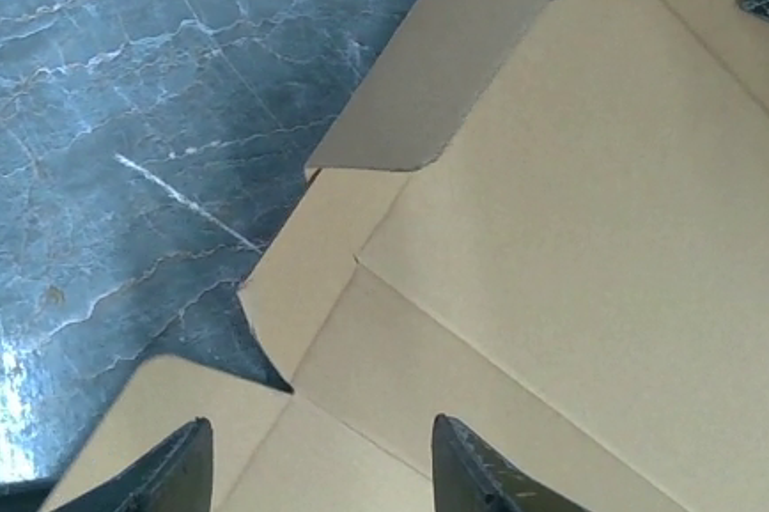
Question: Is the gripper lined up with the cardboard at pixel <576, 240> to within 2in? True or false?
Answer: False.

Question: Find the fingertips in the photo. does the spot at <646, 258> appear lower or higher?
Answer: Higher.

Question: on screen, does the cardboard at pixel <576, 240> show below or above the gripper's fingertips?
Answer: Above.

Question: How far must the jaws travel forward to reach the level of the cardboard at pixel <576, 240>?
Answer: 14.9cm.

